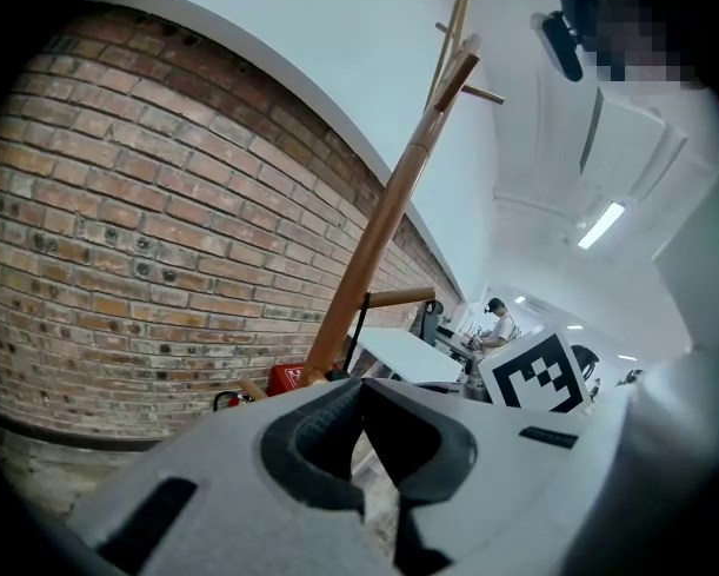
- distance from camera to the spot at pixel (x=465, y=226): 1403 mm
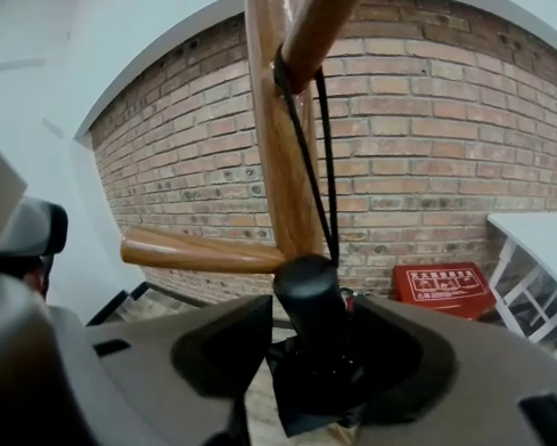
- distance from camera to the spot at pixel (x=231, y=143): 562 mm
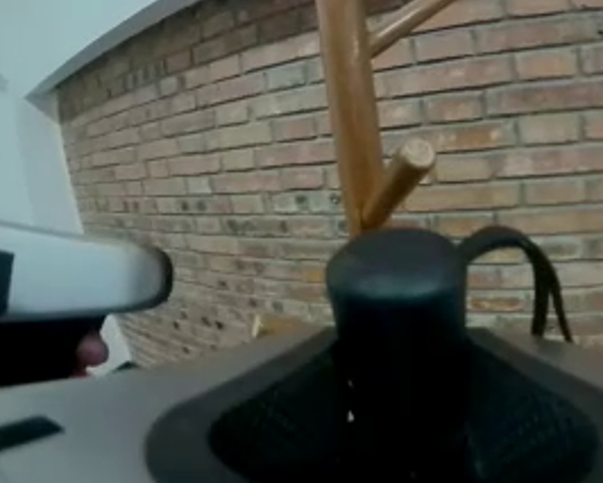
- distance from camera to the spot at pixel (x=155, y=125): 1048 mm
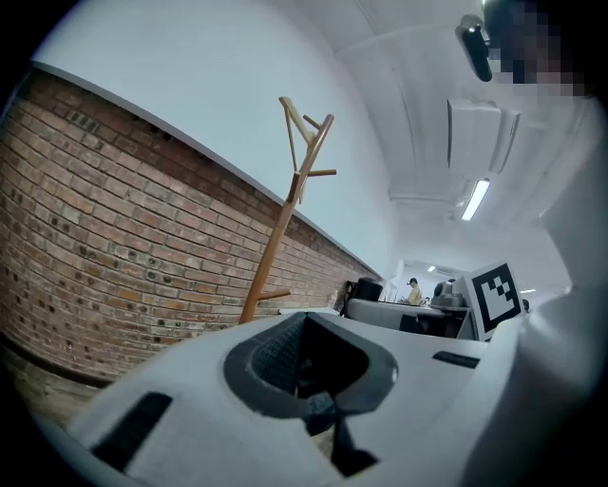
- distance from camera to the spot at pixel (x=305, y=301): 1275 mm
